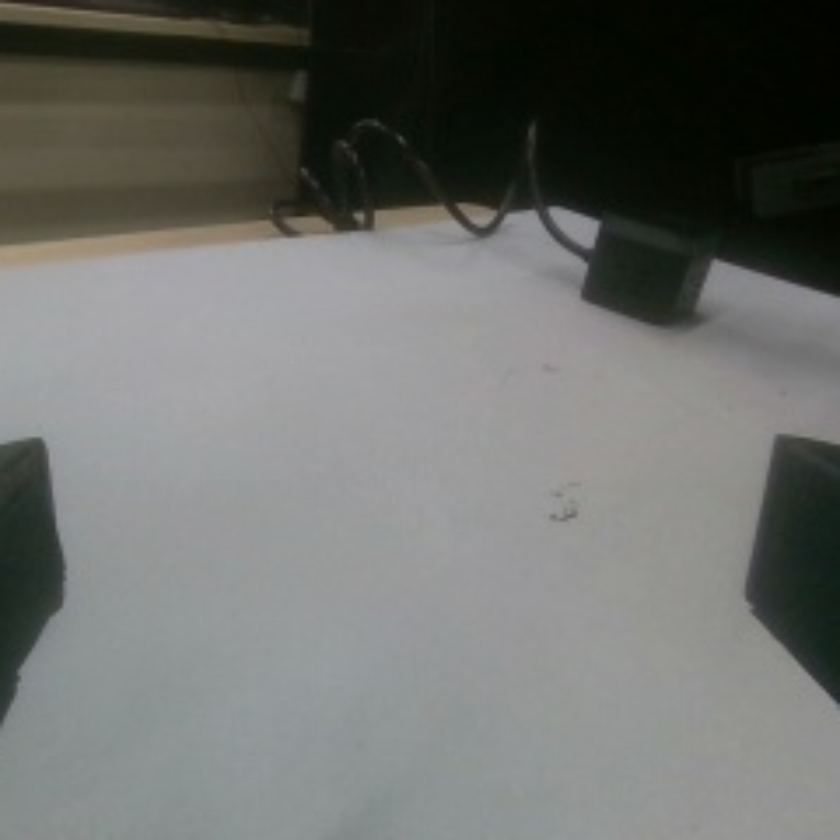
Input: Sliding the black cube-shaped power adapter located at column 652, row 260 straight sideways out of the frame, which way is the longer trip, right or left?
Output: left
Input: Is less or more of the black cube-shaped power adapter found on the photo's left half than on its right half?
Output: less
